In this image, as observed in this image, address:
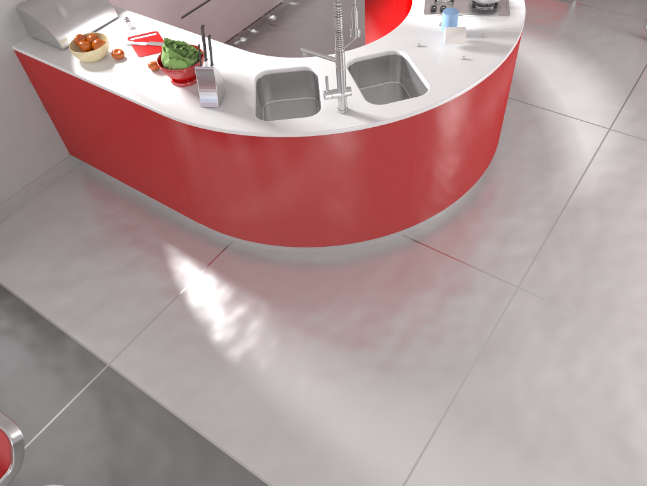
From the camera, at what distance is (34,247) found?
3340 mm

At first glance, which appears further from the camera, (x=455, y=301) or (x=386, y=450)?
(x=455, y=301)

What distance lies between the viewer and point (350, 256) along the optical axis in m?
3.13

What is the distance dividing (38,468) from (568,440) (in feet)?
7.61

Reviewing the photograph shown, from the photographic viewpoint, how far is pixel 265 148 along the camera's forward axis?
2.56 meters

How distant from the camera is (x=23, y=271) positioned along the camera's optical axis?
323 centimetres

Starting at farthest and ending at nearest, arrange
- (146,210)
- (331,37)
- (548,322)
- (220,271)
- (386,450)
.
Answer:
1. (331,37)
2. (146,210)
3. (220,271)
4. (548,322)
5. (386,450)

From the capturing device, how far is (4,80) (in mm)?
3186

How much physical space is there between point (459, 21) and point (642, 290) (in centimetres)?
168

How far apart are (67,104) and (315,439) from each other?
232 centimetres

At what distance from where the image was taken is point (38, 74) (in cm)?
319

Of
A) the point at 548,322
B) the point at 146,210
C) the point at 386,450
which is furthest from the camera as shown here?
the point at 146,210

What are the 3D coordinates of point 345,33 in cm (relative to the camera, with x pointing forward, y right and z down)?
(467, 18, -175)

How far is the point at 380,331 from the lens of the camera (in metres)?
2.81

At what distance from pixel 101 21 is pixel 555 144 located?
9.39 feet

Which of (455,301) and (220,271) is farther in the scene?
(220,271)

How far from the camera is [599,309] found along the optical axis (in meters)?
2.80

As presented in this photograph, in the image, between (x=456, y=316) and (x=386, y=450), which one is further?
(x=456, y=316)

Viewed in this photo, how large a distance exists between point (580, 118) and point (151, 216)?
2.87 metres

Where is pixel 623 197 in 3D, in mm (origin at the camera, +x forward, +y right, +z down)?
(3273, 1755, -264)

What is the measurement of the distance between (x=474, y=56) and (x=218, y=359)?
6.41ft

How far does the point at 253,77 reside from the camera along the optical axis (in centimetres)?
278

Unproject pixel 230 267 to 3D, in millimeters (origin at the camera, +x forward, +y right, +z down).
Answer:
(3139, -518, 136)
